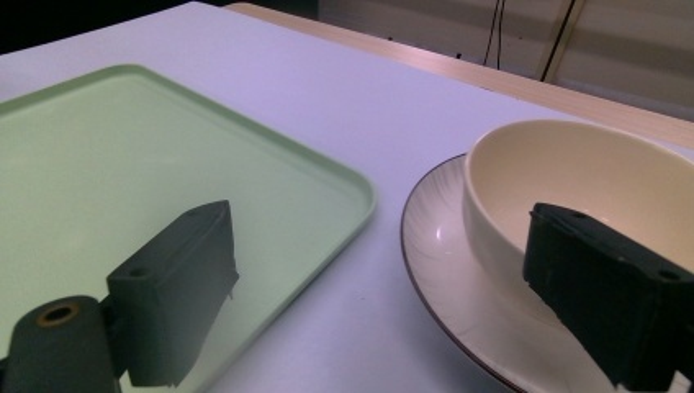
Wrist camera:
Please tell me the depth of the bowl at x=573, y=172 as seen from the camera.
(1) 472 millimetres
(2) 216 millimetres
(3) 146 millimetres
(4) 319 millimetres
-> (2)
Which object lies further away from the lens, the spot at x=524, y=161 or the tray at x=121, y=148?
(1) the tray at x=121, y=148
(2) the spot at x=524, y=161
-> (1)
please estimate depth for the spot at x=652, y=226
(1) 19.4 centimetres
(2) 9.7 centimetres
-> (1)
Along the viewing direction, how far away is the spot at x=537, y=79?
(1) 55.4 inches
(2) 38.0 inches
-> (1)
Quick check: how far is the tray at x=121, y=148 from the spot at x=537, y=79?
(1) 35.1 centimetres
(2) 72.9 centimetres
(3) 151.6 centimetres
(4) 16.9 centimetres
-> (3)
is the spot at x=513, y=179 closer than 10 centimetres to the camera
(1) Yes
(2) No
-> (2)
